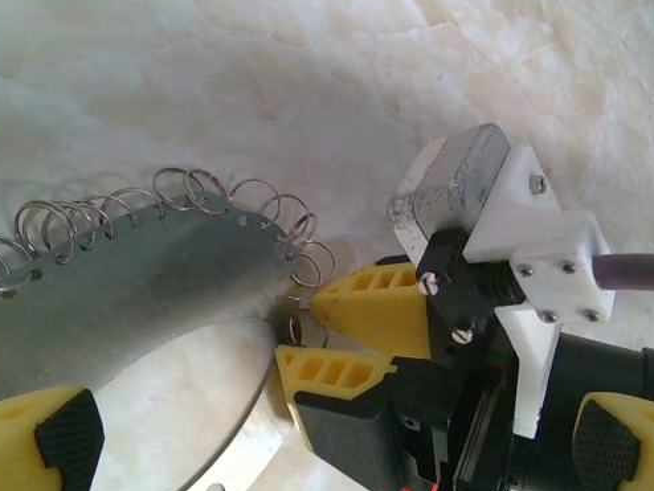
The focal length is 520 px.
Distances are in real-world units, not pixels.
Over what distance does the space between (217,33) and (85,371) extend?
157 mm

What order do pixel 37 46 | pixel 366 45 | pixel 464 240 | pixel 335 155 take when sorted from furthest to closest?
1. pixel 366 45
2. pixel 335 155
3. pixel 37 46
4. pixel 464 240

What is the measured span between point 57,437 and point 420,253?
0.095 meters

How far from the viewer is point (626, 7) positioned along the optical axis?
0.527 m

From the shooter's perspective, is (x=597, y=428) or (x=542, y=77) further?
(x=542, y=77)

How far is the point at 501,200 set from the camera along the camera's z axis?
131 millimetres

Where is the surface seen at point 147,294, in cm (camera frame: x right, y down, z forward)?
(-7.0, 1.9, 20.4)

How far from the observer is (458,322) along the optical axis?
14.5cm

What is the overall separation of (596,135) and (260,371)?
368mm

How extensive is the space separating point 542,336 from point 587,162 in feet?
1.092

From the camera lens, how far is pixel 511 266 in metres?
0.121

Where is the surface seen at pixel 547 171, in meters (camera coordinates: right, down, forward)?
(0.165, -0.056, 0.385)

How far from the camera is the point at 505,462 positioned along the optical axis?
0.156 metres

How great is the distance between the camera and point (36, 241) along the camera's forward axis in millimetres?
184

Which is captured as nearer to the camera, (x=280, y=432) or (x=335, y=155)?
(x=280, y=432)

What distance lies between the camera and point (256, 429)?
0.221m

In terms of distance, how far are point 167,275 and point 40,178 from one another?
58 mm

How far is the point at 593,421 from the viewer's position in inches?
3.54

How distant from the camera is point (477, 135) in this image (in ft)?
0.469

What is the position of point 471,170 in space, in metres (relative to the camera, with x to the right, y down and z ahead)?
(0.037, -0.019, 0.132)

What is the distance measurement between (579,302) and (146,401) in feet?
0.508

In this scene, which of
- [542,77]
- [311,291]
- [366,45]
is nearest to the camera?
[311,291]

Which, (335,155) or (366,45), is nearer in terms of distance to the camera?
(335,155)
